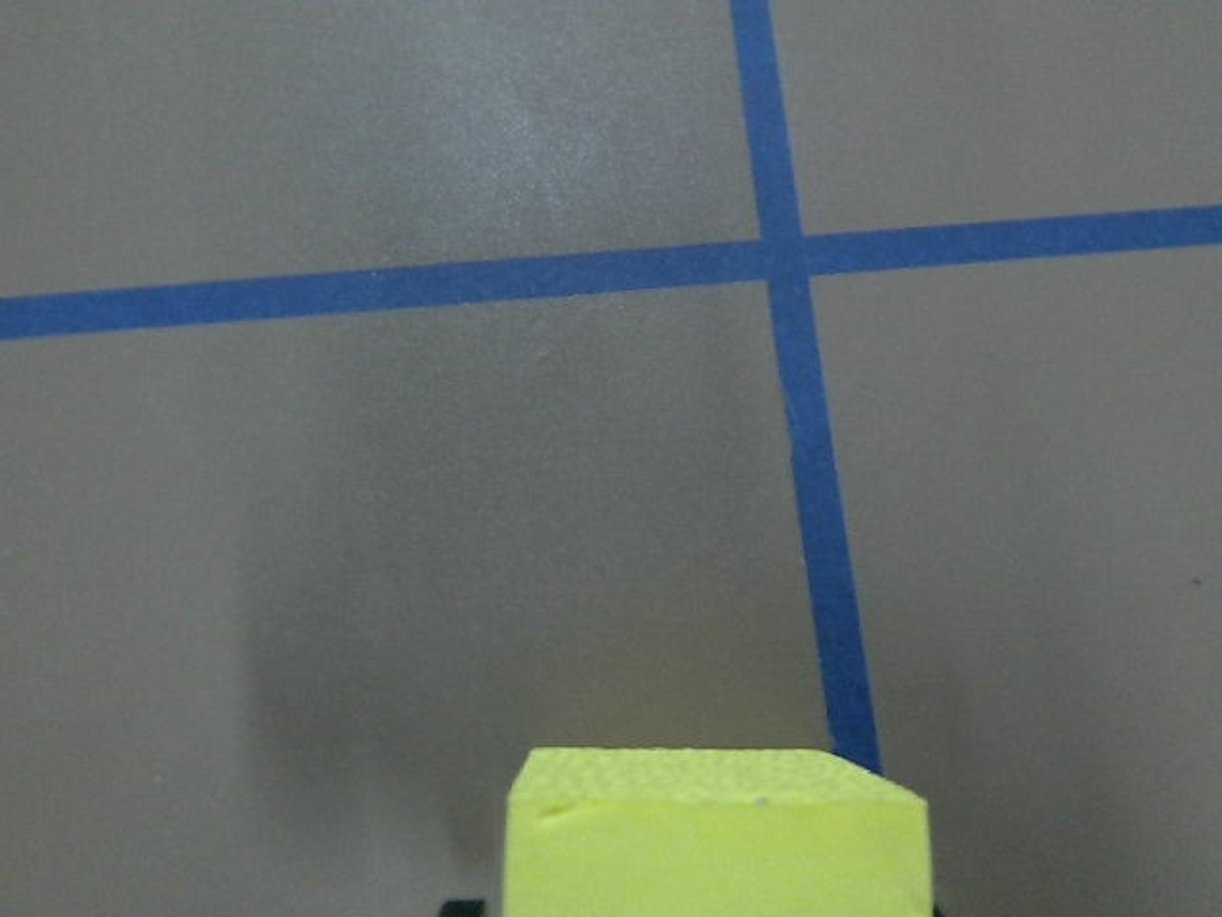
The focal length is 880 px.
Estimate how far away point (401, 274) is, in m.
0.205
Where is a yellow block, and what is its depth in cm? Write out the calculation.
Position in the image: (621, 831)
Opposite edges: (508, 832), (927, 832)
Size in pixels = 927 - 508 = 419 px
Real size ≈ 6.1 cm
Distance = focal length × real size / size in pixels = 880 × 6.1 / 419 = 12.8 cm
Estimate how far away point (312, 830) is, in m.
0.181
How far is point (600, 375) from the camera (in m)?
0.201
